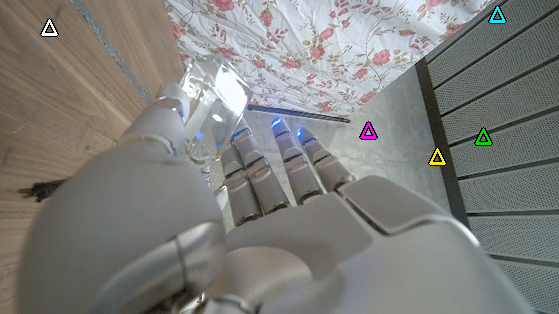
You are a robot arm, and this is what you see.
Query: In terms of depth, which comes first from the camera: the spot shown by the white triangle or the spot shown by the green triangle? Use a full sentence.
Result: That would be the spot shown by the white triangle.
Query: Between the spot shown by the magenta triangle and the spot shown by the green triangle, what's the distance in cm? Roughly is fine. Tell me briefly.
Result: About 60 centimetres.
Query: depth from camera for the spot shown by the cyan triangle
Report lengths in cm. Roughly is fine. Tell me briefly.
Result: Around 107 centimetres.
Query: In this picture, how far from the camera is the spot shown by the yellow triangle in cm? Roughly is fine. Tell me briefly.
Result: Estimated at 132 centimetres.
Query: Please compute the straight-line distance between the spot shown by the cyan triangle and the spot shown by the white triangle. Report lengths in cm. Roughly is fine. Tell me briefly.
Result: I get 180 centimetres.
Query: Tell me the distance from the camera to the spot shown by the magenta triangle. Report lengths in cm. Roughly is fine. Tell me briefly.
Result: 123 centimetres.
